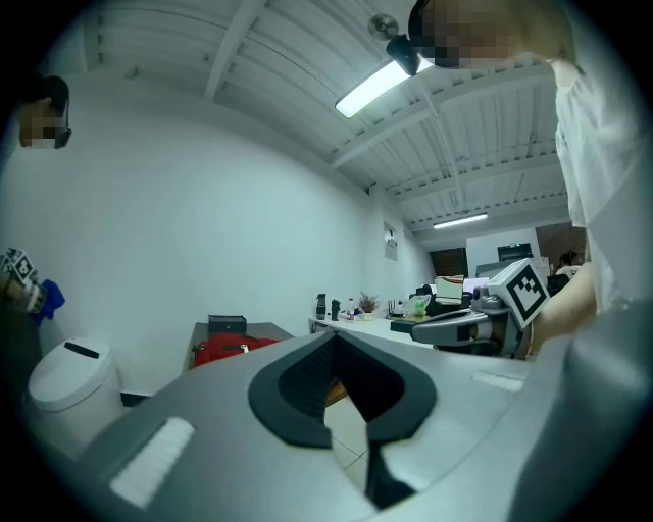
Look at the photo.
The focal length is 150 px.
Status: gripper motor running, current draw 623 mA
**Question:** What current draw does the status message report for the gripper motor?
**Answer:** 623 mA

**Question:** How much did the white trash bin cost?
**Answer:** The photo can't tell us what the bin cost.

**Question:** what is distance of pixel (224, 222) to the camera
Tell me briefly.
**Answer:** It's about 1.03 m away.

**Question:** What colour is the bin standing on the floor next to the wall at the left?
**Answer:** White

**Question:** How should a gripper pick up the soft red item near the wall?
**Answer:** Grasp a fold of it gently and lift slowly so it doesn't snag or slip.

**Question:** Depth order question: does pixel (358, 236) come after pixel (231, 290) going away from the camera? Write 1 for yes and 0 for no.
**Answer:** 1

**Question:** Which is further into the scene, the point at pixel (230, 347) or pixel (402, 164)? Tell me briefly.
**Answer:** Pixel (402, 164) sits farther back.

